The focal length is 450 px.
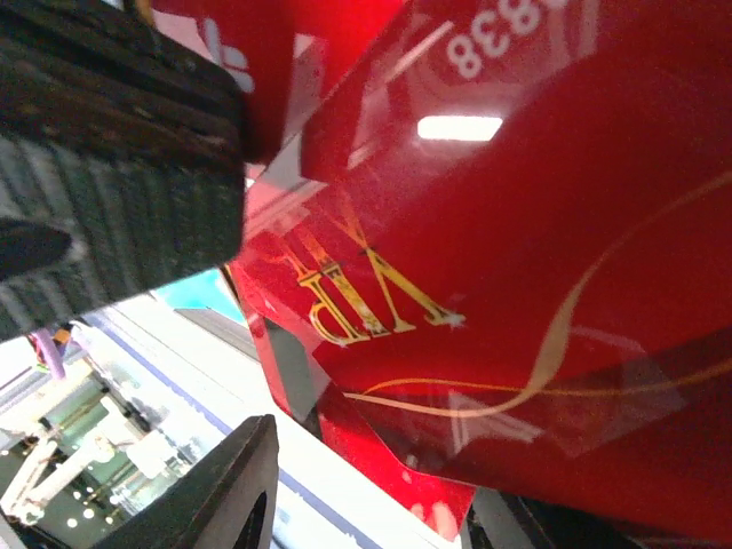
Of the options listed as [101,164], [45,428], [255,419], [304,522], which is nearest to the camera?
[101,164]

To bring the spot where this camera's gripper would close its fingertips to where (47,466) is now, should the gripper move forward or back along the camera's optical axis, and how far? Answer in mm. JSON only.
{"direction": "forward", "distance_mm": 1067}

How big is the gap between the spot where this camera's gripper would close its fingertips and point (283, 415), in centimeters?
5.1

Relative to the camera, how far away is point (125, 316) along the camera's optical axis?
0.230 m

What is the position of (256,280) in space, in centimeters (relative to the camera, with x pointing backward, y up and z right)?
(-7.7, -0.2, -1.8)

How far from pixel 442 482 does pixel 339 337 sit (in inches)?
1.34

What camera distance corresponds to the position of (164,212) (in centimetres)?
3.9

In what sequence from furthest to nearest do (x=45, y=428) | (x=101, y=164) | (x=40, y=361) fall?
(x=45, y=428) > (x=40, y=361) > (x=101, y=164)

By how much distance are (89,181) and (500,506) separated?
62mm

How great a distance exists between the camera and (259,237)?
68 millimetres

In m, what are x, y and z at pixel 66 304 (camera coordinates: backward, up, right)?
(-0.044, -0.003, -0.029)

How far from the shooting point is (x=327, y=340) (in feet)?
0.247

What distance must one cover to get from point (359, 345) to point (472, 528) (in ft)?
0.133

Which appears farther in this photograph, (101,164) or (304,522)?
(304,522)

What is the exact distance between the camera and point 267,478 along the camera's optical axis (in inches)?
3.17

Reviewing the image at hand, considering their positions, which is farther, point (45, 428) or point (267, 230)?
point (45, 428)

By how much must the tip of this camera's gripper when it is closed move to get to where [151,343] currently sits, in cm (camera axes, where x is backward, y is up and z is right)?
(-12.6, -0.2, -10.5)

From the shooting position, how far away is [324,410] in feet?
0.305

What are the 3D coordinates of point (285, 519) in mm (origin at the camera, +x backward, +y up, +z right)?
(-247, -137, -43)

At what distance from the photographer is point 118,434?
1224mm

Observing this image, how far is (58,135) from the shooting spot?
0.101 feet

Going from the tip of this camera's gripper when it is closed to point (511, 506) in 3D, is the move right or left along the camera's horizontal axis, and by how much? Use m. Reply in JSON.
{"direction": "right", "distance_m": 0.019}

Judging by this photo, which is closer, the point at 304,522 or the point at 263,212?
the point at 263,212

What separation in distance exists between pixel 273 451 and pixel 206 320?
0.086 m

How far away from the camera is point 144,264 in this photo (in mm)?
43

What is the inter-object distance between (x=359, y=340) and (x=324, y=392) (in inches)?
0.99
